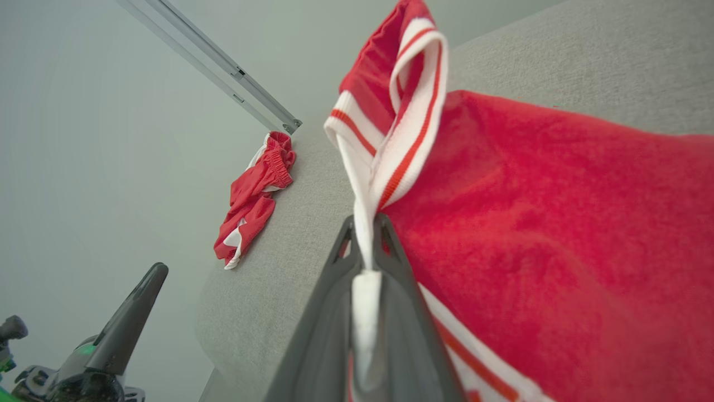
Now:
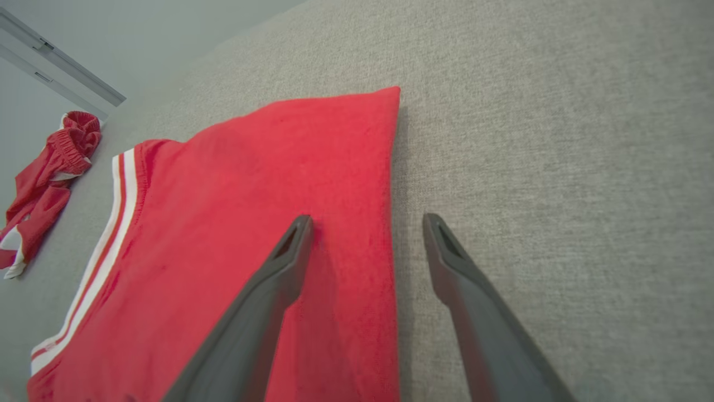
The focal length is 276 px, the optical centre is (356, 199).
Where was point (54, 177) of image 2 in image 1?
[265, 189]
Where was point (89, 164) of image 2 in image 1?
[292, 180]
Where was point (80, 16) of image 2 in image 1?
[269, 49]
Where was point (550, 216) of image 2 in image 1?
out of view
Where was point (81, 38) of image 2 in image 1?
[267, 66]
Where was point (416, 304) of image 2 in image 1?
out of view
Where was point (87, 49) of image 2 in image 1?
[270, 76]
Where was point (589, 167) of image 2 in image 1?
out of view
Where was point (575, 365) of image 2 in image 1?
out of view
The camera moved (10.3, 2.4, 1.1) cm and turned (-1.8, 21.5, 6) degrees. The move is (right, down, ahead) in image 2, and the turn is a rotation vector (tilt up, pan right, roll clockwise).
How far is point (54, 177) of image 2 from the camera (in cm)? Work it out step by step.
Same point in image 1: (265, 189)
Lens distortion: too large to triangulate
Depth ≈ 34.8 cm
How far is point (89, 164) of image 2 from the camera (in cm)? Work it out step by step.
Same point in image 1: (292, 180)
Lens distortion: too large to triangulate
Depth ≈ 35.8 cm
